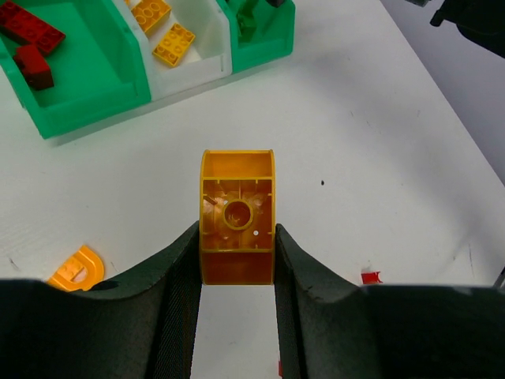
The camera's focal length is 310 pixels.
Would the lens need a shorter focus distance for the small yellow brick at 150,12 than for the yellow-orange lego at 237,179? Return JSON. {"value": "no"}
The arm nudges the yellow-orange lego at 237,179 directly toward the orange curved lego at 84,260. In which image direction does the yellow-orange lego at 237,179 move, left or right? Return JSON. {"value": "left"}
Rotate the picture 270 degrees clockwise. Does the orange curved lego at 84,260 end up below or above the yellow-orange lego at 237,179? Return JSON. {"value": "below"}
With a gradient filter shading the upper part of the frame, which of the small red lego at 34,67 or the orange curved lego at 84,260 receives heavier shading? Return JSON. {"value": "the small red lego"}
